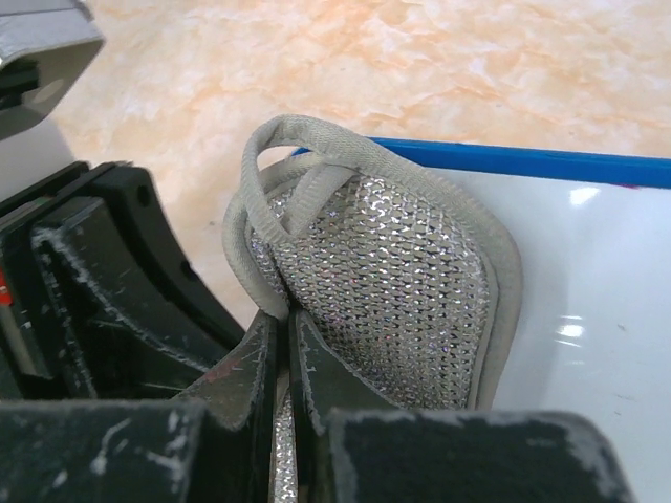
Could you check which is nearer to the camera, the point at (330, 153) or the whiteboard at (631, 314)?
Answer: Of the point at (330, 153) and the whiteboard at (631, 314), the one in front from the camera's view is the point at (330, 153).
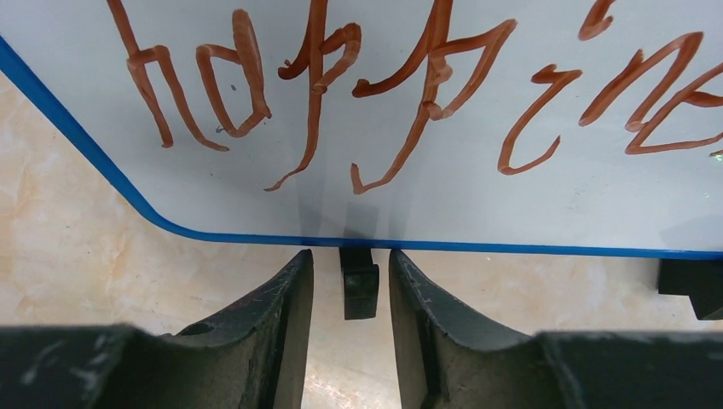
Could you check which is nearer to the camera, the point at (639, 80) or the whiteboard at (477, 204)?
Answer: Of the point at (639, 80) and the whiteboard at (477, 204), the one in front from the camera's view is the point at (639, 80).
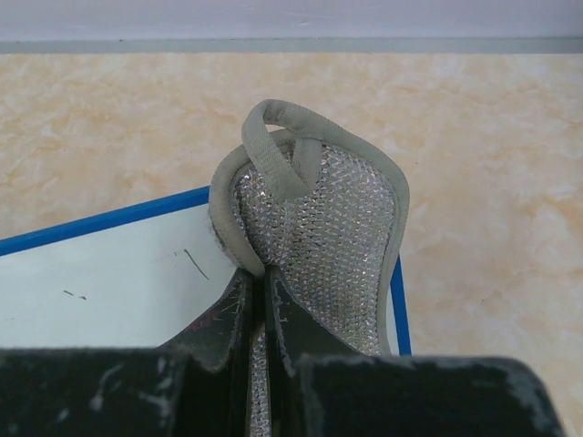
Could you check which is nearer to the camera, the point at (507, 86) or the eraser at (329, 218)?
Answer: Of the point at (507, 86) and the eraser at (329, 218), the one in front from the camera's view is the eraser at (329, 218).
